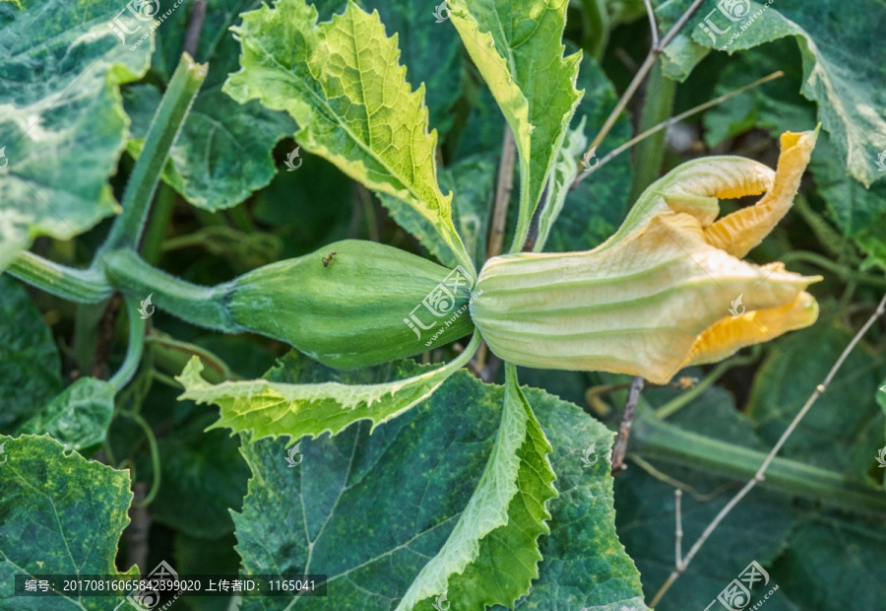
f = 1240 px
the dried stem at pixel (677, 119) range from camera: 45.4 centimeters
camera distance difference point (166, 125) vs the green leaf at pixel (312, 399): 5.3 centimeters
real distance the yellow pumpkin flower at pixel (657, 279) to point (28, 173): 15.5 centimeters
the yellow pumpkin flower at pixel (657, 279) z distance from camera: 30.7 centimeters
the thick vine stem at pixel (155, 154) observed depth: 38.9 centimeters
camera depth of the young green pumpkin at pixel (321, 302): 36.0 centimeters
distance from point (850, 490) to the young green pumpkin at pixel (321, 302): 24.9 centimeters
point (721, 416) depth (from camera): 53.5 centimeters
